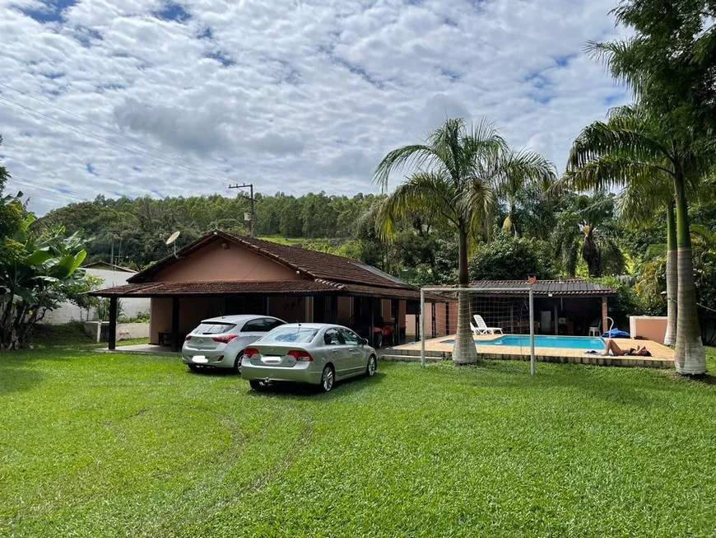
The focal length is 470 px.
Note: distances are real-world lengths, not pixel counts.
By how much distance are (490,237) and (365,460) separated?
887 cm

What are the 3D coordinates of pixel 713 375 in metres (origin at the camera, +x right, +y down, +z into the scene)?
(8.36, 2.49, 11.14)

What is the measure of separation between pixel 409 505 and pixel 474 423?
3.05 m

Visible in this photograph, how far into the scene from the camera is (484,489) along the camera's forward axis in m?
4.74

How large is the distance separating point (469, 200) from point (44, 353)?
15678 millimetres

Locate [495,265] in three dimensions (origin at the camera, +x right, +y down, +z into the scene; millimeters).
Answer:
(9365, -224, 32219)

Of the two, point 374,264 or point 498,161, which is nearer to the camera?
point 498,161

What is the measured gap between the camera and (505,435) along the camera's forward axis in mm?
6551

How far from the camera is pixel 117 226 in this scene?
58344mm

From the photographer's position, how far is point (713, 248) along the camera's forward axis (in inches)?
752

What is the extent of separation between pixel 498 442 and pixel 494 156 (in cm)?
897

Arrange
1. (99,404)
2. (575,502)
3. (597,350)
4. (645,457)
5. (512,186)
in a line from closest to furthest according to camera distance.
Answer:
(575,502), (645,457), (99,404), (512,186), (597,350)

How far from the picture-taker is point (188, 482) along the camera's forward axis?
495 cm

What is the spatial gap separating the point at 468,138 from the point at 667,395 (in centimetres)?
786

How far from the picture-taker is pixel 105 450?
235 inches

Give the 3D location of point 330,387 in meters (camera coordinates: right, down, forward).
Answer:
(-0.58, 2.51, 10.06)

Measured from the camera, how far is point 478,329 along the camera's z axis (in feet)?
82.5

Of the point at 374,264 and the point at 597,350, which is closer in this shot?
the point at 597,350

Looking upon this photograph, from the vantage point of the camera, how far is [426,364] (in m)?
13.8

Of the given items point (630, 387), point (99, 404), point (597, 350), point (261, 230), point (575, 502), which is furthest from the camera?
point (261, 230)

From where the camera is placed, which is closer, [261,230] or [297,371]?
[297,371]

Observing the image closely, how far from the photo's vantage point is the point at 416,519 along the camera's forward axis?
417cm

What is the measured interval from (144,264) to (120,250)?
4108mm
